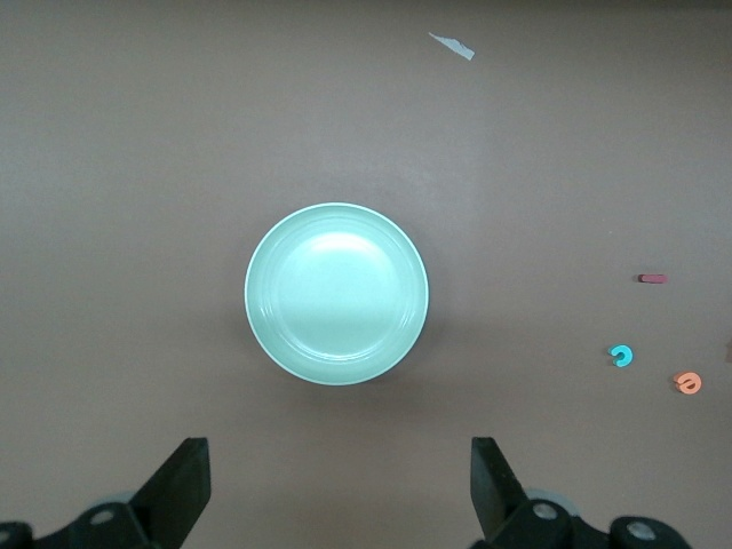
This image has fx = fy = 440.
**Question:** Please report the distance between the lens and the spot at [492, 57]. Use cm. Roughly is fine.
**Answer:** 48

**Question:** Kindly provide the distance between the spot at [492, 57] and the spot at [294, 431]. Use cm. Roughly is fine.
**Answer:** 48

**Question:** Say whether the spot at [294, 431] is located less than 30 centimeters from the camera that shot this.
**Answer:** Nope.

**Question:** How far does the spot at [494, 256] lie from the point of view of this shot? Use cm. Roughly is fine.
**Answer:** 50

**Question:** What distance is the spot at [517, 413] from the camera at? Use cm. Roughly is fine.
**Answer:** 51

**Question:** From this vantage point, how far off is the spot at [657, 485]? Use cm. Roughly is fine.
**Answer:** 52

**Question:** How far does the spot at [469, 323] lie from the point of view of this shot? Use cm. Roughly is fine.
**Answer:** 50

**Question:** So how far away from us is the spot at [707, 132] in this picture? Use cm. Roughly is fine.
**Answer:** 48

